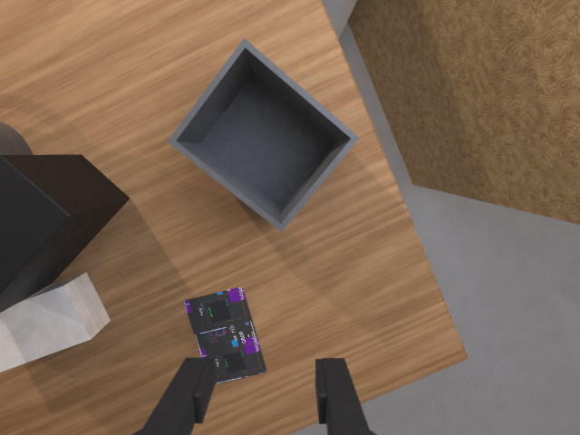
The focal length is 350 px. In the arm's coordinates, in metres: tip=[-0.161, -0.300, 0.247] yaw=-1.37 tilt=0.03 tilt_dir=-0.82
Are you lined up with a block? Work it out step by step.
Block: pixel (51, 321)
Where the gripper would land: (275, 244)
Error right in the picture ≈ -0.177 m
Error up in the picture ≈ -0.053 m
Picture right, in the arm's axes = (cos(yaw), sin(yaw)) = (cos(-1.37), sin(-1.37)) = (0.199, -0.980)
Picture up, in the arm's axes = (-sin(yaw), cos(yaw)) = (0.980, 0.199)
Move = error right × picture right + error up × picture up = -0.177 × (0.199, -0.980) + (-0.053) × (0.980, 0.199) = (-0.087, 0.163) m
Target = tip + move = (-0.161, -0.300) + (-0.087, 0.163) = (-0.248, -0.137) m
Distance to move = √((-0.087)² + 0.163²) = 0.185 m
Lined up (within 0.02 m)? 0.185 ≥ 0.02, so no
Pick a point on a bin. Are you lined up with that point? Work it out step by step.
Bin: pixel (263, 136)
Where the gripper would land: (275, 244)
Error right in the picture ≈ -0.010 m
Error up in the picture ≈ 0.091 m
Picture right, in the arm's axes = (cos(yaw), sin(yaw)) = (cos(-1.37), sin(-1.37)) = (0.199, -0.980)
Picture up, in the arm's axes = (-sin(yaw), cos(yaw)) = (0.980, 0.199)
Move = error right × picture right + error up × picture up = -0.010 × (0.199, -0.980) + 0.091 × (0.980, 0.199) = (0.087, 0.028) m
Target = tip + move = (-0.161, -0.300) + (0.087, 0.028) = (-0.074, -0.272) m
Distance to move = √(0.087² + 0.028²) = 0.091 m
Lined up (within 0.02 m)? 0.091 ≥ 0.02, so no
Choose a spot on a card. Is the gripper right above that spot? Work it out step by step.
Card: pixel (226, 333)
Where the gripper would land: (275, 244)
Error right in the picture ≈ -0.045 m
Error up in the picture ≈ -0.083 m
Picture right, in the arm's axes = (cos(yaw), sin(yaw)) = (cos(-1.37), sin(-1.37)) = (0.199, -0.980)
Picture up, in the arm's axes = (-sin(yaw), cos(yaw)) = (0.980, 0.199)
Move = error right × picture right + error up × picture up = -0.045 × (0.199, -0.980) + (-0.083) × (0.980, 0.199) = (-0.090, 0.028) m
Target = tip + move = (-0.161, -0.300) + (-0.090, 0.028) = (-0.251, -0.272) m
Distance to move = √((-0.090)² + 0.028²) = 0.094 m
Lined up (within 0.02 m)? 0.094 ≥ 0.02, so no
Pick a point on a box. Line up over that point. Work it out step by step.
Box: pixel (48, 218)
Where the gripper would land: (275, 244)
Error right in the picture ≈ -0.134 m
Error up in the picture ≈ 0.039 m
Picture right, in the arm's axes = (cos(yaw), sin(yaw)) = (cos(-1.37), sin(-1.37)) = (0.199, -0.980)
Picture up, in the arm's axes = (-sin(yaw), cos(yaw)) = (0.980, 0.199)
Move = error right × picture right + error up × picture up = -0.134 × (0.199, -0.980) + 0.039 × (0.980, 0.199) = (0.012, 0.139) m
Target = tip + move = (-0.161, -0.300) + (0.012, 0.139) = (-0.149, -0.161) m
Distance to move = √(0.012² + 0.139²) = 0.140 m
Lined up already (within 0.02 m)? 0.140 ≥ 0.02, so no
